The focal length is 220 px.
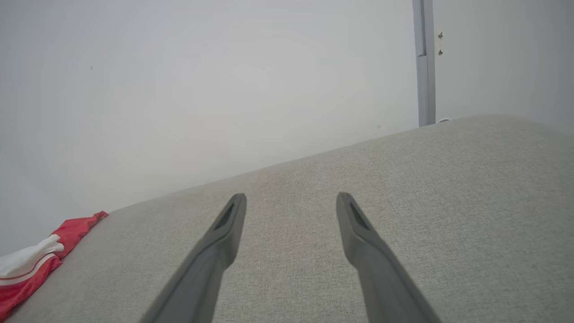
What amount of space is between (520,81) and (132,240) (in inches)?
38.48

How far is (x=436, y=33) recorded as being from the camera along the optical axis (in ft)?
1.689

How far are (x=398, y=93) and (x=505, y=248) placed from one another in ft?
1.485

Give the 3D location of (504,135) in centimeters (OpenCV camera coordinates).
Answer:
(33.9, -4.0, 33.0)

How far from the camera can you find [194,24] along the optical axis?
0.499 m

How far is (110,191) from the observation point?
75.8 centimetres

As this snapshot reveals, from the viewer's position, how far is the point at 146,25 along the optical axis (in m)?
0.503

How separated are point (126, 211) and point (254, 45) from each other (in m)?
0.517

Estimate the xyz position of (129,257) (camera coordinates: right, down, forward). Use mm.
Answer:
(-258, 160, 360)

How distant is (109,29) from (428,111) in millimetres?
831

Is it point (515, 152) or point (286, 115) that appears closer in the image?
point (515, 152)

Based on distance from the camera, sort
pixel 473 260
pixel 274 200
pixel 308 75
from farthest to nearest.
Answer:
pixel 308 75 → pixel 274 200 → pixel 473 260

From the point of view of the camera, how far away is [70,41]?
52.4 cm

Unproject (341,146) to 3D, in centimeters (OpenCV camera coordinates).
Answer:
(16.0, -4.1, 63.2)

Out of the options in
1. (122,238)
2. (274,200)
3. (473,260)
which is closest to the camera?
(473,260)

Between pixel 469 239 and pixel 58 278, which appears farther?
pixel 58 278

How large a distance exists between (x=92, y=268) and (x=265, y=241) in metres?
0.335

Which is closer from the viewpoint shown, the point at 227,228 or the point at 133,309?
the point at 227,228

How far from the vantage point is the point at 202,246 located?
0.078 metres

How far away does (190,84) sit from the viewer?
1.858 feet

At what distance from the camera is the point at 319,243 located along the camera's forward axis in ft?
0.838

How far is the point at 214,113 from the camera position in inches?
23.69
